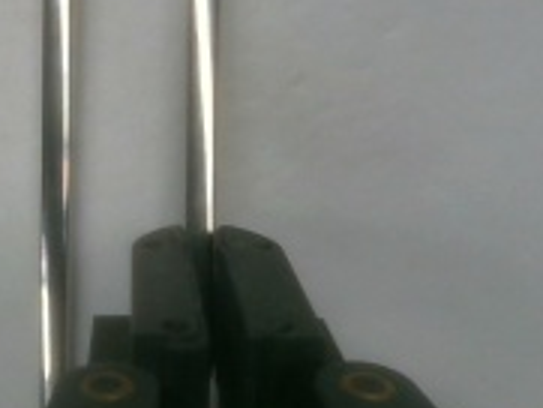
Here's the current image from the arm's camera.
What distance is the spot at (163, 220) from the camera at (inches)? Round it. approx. 4 inches
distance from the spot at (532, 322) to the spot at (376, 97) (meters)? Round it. approx. 0.05 meters
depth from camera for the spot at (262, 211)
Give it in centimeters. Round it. approx. 12 centimeters
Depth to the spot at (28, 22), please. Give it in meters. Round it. approx. 0.11 meters
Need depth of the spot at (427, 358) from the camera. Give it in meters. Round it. approx. 0.12 meters
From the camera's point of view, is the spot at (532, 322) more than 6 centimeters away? yes
